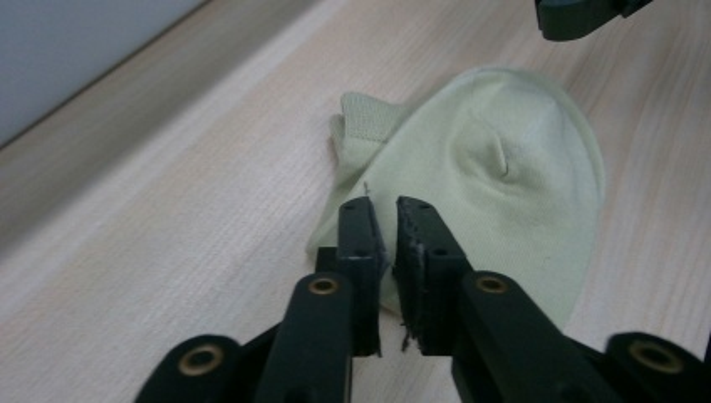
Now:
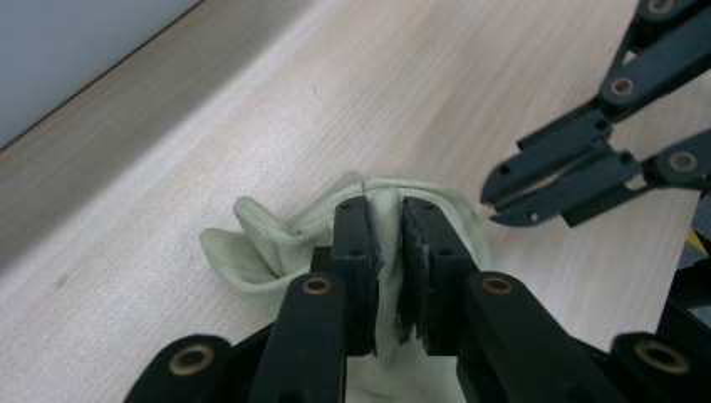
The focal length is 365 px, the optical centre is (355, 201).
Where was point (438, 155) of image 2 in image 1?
[501, 53]
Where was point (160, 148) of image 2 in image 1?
[255, 51]
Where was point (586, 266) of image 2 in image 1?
[660, 145]
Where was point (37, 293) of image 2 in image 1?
[164, 162]
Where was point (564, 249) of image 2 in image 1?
[635, 130]
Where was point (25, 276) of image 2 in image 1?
[154, 149]
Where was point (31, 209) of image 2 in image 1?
[155, 98]
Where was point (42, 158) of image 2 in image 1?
[161, 60]
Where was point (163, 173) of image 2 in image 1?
[260, 70]
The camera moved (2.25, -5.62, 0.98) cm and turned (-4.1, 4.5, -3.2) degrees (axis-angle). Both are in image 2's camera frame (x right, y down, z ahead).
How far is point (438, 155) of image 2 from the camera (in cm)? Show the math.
Match in image 1: (501, 53)
Lens distortion: small
Without the rotation = (501, 53) rotated by (4.1, -4.5, 3.2) degrees = (481, 34)
Shift in y = 34 − 155 = -121 px
Pixels from centre = 34 − 201 = -167 px
Depth = (focal length × move down − pixels from centre × move ahead) ÷ shift = (365 × (-5.62) − (-167) × 0.98) ÷ (-121) = (-2051.3 − (-163.66)) ÷ (-121) = -1887.64 ÷ (-121) = 15.6 cm
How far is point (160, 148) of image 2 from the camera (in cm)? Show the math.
Match in image 1: (255, 51)
Lens distortion: small
Without the rotation = (255, 51) rotated by (4.1, -4.5, 3.2) degrees = (229, 9)
Shift in y = 9 − 148 = -139 px
Pixels from centre = 9 − 201 = -192 px
Depth = (focal length × move down − pixels from centre × move ahead) ÷ shift = (365 × (-5.62) − (-192) × 0.98) ÷ (-139) = (-2051.3 − (-188.16)) ÷ (-139) = -1863.14 ÷ (-139) = 13.4 cm
